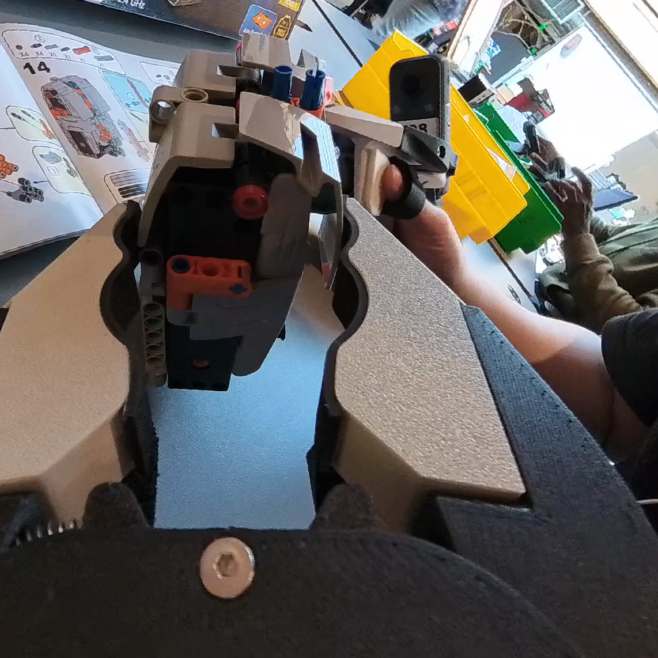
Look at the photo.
From the lens, the point at [216, 160] is about 9.5 centimeters away.
Measured from the camera, the farther of the point at [503, 649] and the point at [427, 234] is the point at [427, 234].
The direct distance between the point at [503, 649] and the point at [218, 362] works out to 11.1 centimeters.
Of the point at [619, 199] and the point at [218, 362], nearest the camera position is the point at [218, 362].
